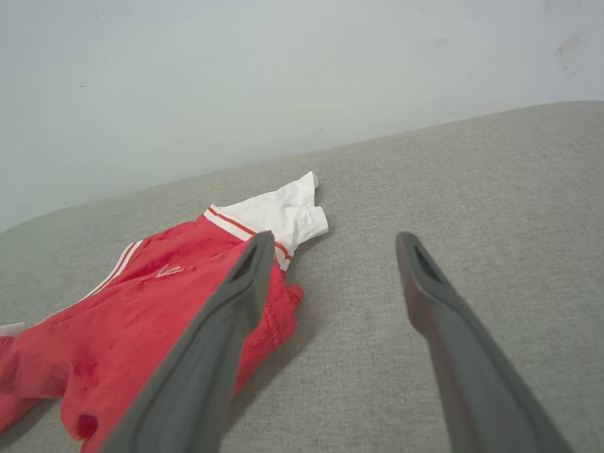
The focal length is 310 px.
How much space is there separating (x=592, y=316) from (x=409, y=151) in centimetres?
24.9

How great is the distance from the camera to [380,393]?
17.6cm

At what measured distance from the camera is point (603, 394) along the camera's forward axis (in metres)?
0.14

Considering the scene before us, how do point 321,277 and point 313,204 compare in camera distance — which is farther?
point 313,204

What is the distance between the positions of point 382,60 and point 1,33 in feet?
2.21

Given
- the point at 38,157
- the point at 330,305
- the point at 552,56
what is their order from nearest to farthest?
the point at 330,305, the point at 552,56, the point at 38,157

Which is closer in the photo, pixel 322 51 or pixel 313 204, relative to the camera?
pixel 313 204

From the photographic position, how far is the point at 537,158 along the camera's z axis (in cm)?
27.9

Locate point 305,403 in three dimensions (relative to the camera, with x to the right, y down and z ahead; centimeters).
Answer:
(0.2, 10.8, 18.7)

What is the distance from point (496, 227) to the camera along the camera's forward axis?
23.2 centimetres

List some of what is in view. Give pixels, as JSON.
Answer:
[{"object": "garment", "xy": [119, 340]}]

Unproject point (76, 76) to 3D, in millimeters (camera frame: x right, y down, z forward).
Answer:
(-415, -277, 584)

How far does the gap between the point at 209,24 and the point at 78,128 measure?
14.40 inches

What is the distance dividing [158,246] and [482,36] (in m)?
0.55

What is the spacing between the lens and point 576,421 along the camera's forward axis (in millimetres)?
136

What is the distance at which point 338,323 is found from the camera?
0.21m

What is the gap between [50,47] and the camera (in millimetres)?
557

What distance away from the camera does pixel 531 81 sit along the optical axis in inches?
18.72
